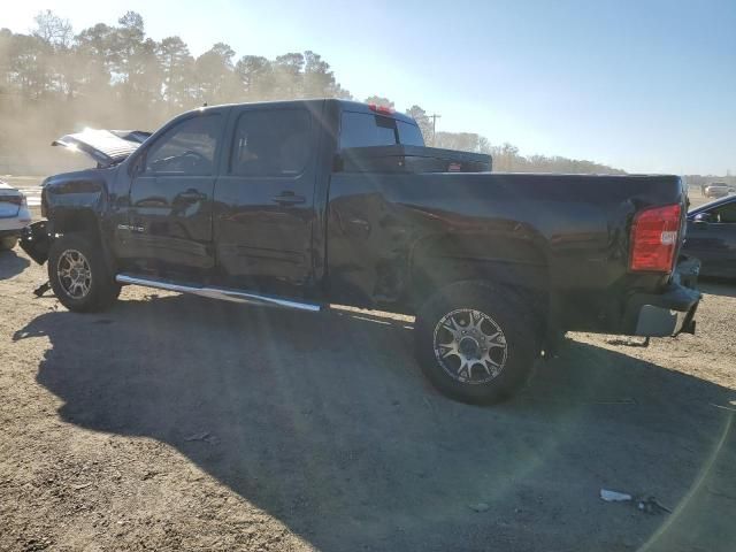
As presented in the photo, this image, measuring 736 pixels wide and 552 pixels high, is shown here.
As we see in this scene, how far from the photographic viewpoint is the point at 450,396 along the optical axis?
3926 mm

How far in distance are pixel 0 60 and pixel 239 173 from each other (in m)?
78.4

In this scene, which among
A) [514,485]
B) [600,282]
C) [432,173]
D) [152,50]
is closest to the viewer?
[514,485]

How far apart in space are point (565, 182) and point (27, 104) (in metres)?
82.5

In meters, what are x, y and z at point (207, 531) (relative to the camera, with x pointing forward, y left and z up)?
(2.47, 0.70, -1.11)

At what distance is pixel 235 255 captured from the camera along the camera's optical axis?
486 cm

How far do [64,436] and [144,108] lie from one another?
82387 mm

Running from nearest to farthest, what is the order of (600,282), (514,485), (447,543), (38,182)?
(447,543) → (514,485) → (600,282) → (38,182)

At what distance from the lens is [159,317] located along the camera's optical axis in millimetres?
5891

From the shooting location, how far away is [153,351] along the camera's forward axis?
4.80 m

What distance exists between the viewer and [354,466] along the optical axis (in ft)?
9.98

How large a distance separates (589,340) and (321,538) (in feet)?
13.3

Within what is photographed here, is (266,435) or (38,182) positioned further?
(38,182)

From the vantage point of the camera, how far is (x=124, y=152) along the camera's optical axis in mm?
5953

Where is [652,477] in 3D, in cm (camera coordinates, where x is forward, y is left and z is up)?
(303, -152, -108)

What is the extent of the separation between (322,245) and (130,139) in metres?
3.61

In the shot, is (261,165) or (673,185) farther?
(261,165)

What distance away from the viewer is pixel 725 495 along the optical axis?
9.42 feet

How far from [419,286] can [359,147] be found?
3.94 ft

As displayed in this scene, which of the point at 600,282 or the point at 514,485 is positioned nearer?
the point at 514,485

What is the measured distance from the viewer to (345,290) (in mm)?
4414

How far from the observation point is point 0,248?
32.0ft

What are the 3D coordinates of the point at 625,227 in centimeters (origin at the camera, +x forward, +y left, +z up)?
(334, -151, 29)
